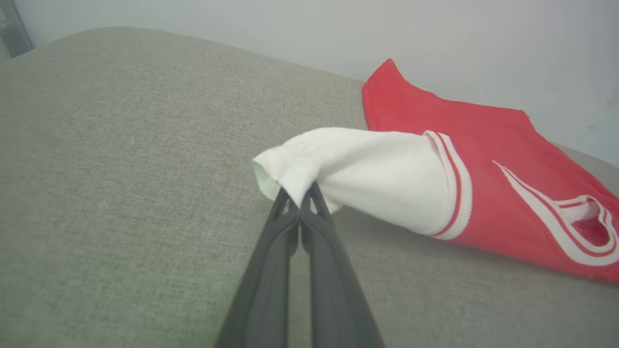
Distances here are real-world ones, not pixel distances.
Length of the straight line joining the point at x=387, y=121 and the point at x=161, y=299? Answer: About 26.2 cm apart.
Who is nearer to the camera, the point at x=387, y=121 or the point at x=113, y=106? Answer: Pretty sure it's the point at x=113, y=106.
Say the depth of the point at x=246, y=130. Answer: I'd estimate 20.6 cm.
Between the point at x=43, y=189 and the point at x=480, y=37, what's the distance? Answer: Best guess: 67.9 cm.
